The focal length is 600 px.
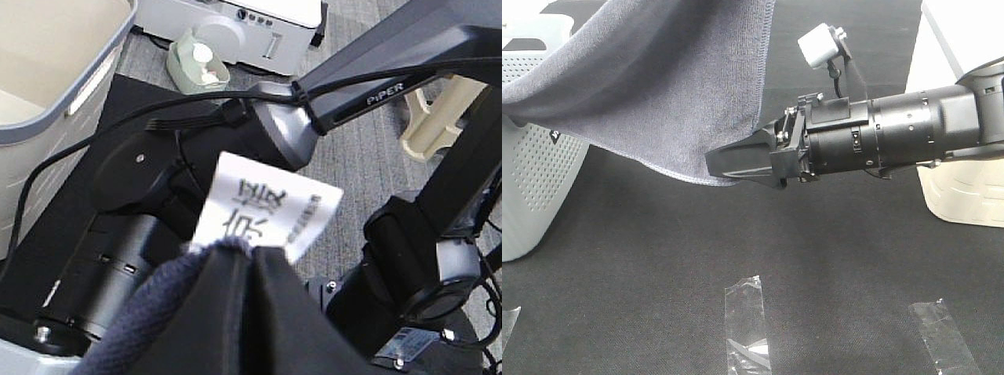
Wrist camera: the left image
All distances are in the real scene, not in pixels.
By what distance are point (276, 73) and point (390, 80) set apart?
6.066 ft

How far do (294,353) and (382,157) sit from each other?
6.908ft

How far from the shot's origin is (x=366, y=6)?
2824mm

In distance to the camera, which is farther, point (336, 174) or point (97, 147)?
point (336, 174)

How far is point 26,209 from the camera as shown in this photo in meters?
0.574

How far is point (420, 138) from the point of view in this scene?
2180 mm

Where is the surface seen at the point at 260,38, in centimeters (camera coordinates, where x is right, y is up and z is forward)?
(3.4, 52.5, 206.9)

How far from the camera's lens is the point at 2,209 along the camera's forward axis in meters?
0.530

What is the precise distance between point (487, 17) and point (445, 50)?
0.031m

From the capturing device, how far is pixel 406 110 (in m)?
2.362

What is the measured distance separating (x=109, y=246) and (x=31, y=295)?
0.888 feet

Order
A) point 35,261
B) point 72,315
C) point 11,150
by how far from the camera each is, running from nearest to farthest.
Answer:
point 72,315
point 11,150
point 35,261

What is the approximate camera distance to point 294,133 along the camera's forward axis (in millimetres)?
355

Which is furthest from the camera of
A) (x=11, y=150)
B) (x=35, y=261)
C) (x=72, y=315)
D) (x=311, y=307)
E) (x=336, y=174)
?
(x=336, y=174)

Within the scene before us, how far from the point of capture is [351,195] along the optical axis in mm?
1951

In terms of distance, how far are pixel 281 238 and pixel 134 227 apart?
0.822 feet

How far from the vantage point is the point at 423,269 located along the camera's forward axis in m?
0.536

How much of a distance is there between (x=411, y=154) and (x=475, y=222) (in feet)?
5.600

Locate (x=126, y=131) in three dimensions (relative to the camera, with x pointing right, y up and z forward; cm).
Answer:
(-15.9, 7.1, 75.9)

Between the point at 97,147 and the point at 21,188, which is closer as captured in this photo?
the point at 21,188

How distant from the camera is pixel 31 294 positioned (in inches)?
23.07

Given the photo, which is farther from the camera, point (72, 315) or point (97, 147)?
point (97, 147)

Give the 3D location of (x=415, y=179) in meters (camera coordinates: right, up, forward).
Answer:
(0.575, 0.031, 2.115)
